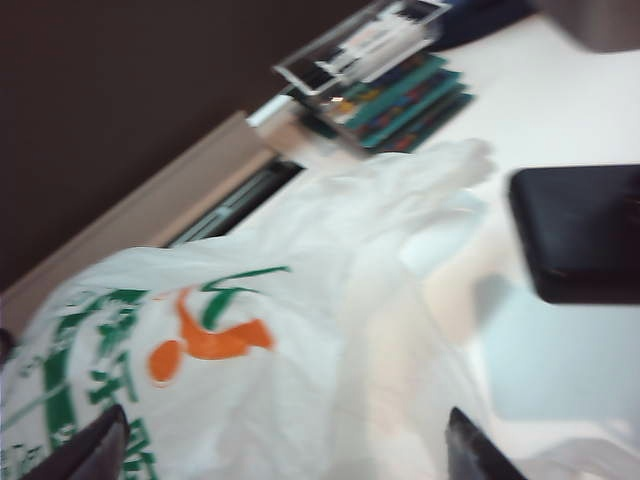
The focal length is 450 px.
What depth would a depth sensor at the camera report for the bag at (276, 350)? Tell me briefly. -> The bag lies at roughly 13.2 cm from the camera.
how far is the bag off the gripper centerline, left or right? Answer in a sentence. -> Lining my fingers up with the bag takes a sideways move of 0.6 cm left.
